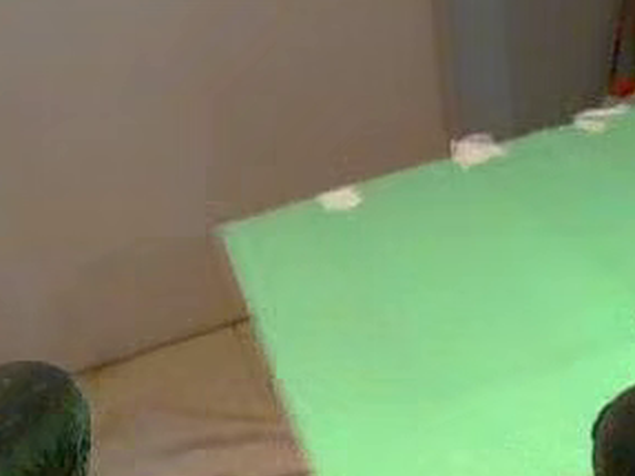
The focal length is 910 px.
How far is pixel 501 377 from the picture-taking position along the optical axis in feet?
1.765

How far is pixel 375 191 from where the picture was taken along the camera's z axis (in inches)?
33.35

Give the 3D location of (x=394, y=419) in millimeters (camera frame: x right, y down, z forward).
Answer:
(45, 107, 522)

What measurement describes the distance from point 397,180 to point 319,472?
1.370 feet

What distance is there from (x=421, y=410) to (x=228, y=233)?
35.5 centimetres

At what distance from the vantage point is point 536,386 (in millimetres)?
525

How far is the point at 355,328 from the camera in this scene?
62.3 centimetres

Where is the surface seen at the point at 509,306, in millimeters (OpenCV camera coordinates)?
(129, 47, 607)

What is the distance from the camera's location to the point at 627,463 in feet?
0.311

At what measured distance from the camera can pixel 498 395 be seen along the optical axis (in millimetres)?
523

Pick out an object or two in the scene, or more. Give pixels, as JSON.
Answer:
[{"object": "cloth", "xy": [178, 441]}]

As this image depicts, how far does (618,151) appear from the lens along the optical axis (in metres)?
0.823

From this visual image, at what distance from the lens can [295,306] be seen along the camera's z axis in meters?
0.678
